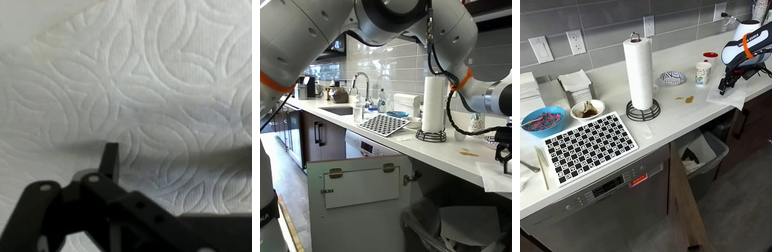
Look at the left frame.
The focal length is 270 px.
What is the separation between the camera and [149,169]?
17.1 cm

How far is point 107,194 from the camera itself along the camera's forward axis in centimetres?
10.4

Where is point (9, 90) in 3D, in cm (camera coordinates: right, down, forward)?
(-6.8, -2.0, 16.1)

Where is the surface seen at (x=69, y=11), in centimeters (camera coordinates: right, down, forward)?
(-2.8, -5.7, 13.7)

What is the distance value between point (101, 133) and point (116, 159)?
2.5 cm

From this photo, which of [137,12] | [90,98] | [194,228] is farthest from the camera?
[90,98]

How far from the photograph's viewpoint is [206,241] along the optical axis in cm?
7.2

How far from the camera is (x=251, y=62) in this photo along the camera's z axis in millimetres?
135

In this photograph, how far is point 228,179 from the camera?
16.5 cm

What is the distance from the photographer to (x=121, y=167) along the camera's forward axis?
0.17 meters

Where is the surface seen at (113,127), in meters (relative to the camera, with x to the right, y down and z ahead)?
(-0.007, 0.001, 0.162)

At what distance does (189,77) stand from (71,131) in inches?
3.02

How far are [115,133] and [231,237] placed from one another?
3.70 inches

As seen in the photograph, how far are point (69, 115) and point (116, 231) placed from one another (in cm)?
8.5

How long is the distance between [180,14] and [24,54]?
85 mm

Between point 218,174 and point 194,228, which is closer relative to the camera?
point 194,228

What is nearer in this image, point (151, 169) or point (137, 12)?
point (137, 12)

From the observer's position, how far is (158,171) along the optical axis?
0.559 feet

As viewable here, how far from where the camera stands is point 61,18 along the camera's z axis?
0.14m

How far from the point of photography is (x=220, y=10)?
127 millimetres

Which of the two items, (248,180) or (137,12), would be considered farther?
(248,180)

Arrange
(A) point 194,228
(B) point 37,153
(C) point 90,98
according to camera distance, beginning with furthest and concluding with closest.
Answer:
1. (B) point 37,153
2. (C) point 90,98
3. (A) point 194,228

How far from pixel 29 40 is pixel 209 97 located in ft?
0.33
